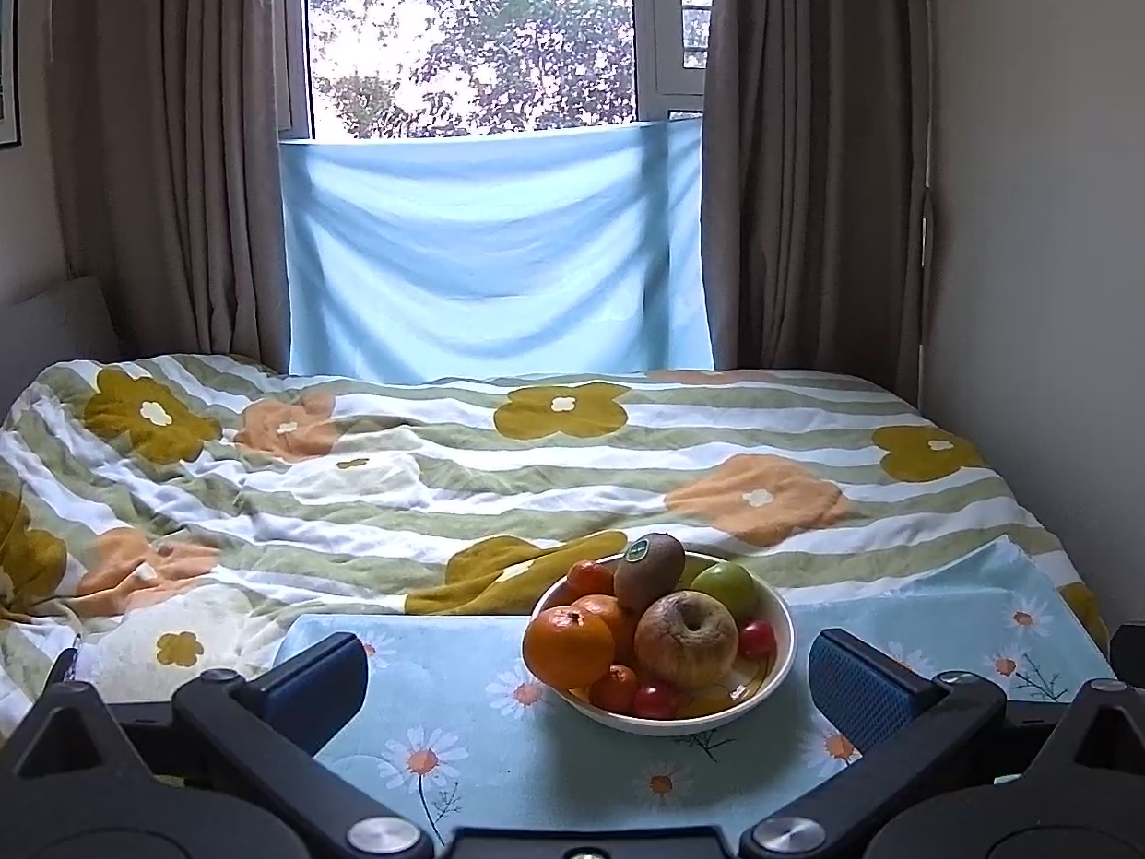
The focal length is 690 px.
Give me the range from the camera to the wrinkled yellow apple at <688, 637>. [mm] 443 mm
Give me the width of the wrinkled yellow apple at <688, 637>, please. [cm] 7.1 cm
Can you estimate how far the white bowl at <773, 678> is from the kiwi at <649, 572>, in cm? 11.7 cm
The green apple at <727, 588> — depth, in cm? 51.5 cm
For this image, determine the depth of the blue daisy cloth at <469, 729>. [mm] 455 mm
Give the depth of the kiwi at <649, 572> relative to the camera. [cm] 48.7 cm
